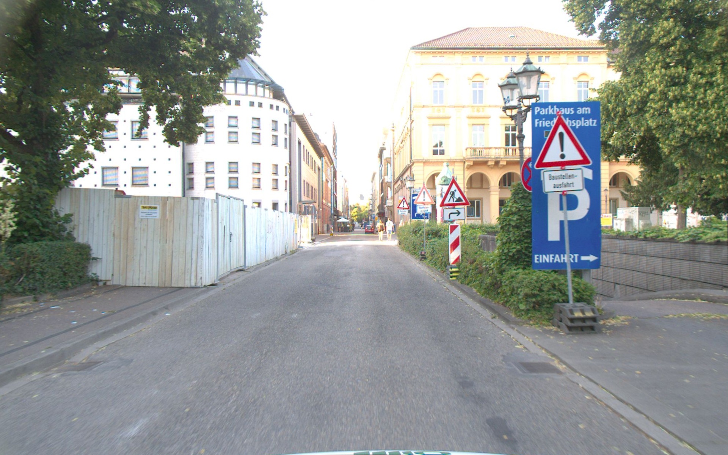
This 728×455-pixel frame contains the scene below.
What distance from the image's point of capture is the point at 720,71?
2024cm

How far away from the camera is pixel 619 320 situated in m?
9.10

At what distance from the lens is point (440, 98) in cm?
5959

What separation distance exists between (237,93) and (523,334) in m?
47.4

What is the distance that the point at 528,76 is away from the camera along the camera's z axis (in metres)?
10.5

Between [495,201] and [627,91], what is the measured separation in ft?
124

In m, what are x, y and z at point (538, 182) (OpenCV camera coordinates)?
(2.61, -0.61, 9.48)

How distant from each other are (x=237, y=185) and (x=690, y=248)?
138 feet

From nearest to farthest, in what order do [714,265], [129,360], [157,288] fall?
[129,360], [714,265], [157,288]

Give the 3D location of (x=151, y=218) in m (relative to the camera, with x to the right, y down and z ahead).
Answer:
(-5.07, -0.12, 14.18)

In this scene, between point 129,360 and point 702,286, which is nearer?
point 129,360

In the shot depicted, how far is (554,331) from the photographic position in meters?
8.50

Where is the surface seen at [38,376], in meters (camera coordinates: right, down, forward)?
(-3.49, 1.53, 6.45)

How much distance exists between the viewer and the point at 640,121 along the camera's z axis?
21.6 m

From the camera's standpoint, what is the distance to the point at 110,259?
556 inches

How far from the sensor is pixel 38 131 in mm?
12951

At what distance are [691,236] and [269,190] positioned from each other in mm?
42336

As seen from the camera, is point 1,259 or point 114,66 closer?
point 1,259

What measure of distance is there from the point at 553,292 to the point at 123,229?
32.1 ft

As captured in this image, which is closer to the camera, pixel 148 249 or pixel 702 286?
pixel 702 286

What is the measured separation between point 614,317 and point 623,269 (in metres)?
8.43

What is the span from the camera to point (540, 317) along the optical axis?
30.4 feet

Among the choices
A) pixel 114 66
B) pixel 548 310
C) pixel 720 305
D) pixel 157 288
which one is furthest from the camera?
pixel 114 66
